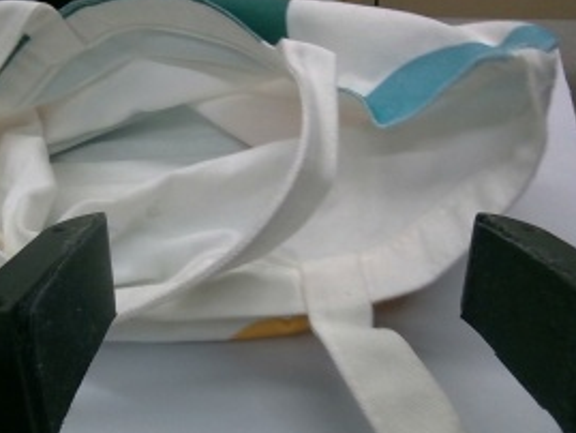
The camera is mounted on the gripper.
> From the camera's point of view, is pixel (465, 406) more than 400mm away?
no
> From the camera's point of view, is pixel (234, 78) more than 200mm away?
yes
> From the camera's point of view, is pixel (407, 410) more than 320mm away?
no
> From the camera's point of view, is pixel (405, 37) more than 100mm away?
yes
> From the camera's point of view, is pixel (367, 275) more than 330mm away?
no
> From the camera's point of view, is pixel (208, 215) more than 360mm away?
no
